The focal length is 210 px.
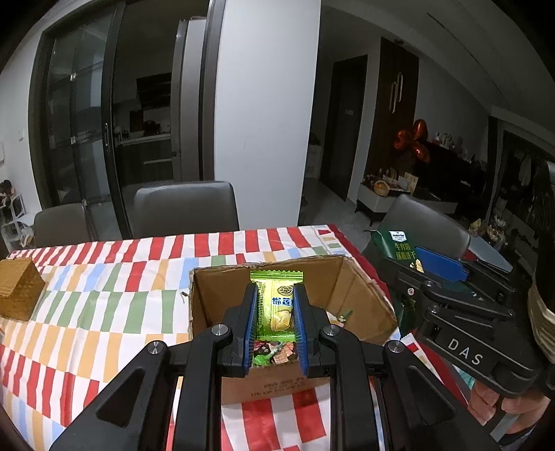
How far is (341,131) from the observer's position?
274.3 cm

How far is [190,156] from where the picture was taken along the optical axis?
50.89 inches

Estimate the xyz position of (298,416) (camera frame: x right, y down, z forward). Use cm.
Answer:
(3.4, 25.9, 22.5)

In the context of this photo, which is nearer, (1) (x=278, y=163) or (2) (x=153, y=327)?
(2) (x=153, y=327)

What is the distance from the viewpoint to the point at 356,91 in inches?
86.26

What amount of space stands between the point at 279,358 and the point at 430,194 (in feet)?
10.323

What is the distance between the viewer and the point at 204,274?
26.8cm

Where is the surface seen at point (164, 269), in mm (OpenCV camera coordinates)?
(-266, 79, 461)

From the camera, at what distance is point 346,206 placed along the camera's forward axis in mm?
2709

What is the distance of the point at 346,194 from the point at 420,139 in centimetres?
131.1

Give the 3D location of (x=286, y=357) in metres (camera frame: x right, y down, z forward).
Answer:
(0.018, 0.189, 0.294)

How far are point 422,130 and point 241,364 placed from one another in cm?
300.6

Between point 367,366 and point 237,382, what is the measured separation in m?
0.157

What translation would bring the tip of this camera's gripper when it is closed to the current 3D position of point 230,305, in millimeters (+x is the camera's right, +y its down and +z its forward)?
(-69, 72, 181)

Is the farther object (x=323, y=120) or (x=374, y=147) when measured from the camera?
(x=323, y=120)

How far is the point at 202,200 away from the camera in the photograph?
68.1 cm

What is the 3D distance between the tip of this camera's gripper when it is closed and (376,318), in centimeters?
19.4

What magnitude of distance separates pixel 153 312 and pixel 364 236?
6.878ft

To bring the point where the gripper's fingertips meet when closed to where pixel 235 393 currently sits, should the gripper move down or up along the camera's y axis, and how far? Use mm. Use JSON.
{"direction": "down", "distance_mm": 147}

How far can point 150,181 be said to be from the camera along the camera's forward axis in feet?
9.515

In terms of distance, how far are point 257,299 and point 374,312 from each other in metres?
0.212

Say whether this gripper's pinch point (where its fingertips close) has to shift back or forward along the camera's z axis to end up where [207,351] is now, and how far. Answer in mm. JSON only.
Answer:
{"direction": "back", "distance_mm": 66}

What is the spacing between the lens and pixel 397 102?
1.831 meters

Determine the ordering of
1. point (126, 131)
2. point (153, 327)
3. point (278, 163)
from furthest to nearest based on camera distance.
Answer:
point (126, 131)
point (278, 163)
point (153, 327)

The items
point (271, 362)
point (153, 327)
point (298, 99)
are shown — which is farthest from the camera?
point (298, 99)

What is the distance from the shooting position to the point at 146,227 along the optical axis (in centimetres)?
63.5

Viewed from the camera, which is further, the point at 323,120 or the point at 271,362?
the point at 323,120
